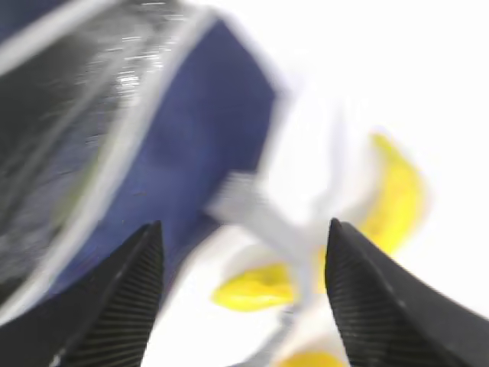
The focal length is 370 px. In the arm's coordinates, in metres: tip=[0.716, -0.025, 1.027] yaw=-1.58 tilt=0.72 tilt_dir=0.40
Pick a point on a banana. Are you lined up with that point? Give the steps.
Banana: pixel (260, 288)
Spot straight below the gripper: (323, 252)
Gap right in the image ≈ -0.058 m
Gap up in the image ≈ -0.032 m
Image right, in the arm's axes = (cos(yaw), sin(yaw)) = (cos(-1.58), sin(-1.58)) = (-0.009, -1.000)
Image up, in the arm's axes = (-sin(yaw), cos(yaw)) = (1.000, -0.009)
Move = gap right × image right + gap up × image up = -0.058 × (-0.009, -1.000) + (-0.032) × (1.000, -0.009) = (-0.031, 0.058) m
Target = tip + move = (0.716, -0.025) + (-0.031, 0.058) = (0.685, 0.033) m
Distance to move = √((-0.031)² + 0.058²) = 0.066 m
Lined up (within 0.02 m)? 0.066 ≥ 0.02, so no
